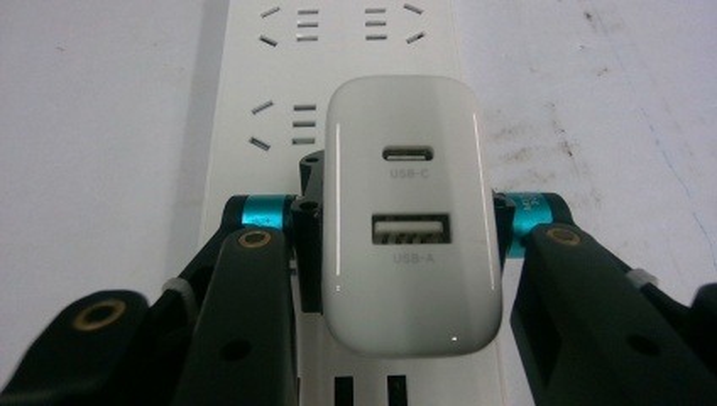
Query: Which is closer to the camera if you compare the point at (484, 213) and the point at (73, 254)?
Result: point at (484, 213)
Query: Next, the distance between the point at (41, 318) and the point at (651, 252). (Unit: centimeters)
Result: 22.5
Query: Looking from the camera, how much further away is the point at (651, 252) than the point at (519, 242) in centimeters?
Result: 5.1
Query: Compared with the point at (692, 88), is the point at (41, 318) farther from the camera?
Result: No
Query: what is distance of the point at (173, 131) to the camera
(Unit: centimeters)
Result: 15.5
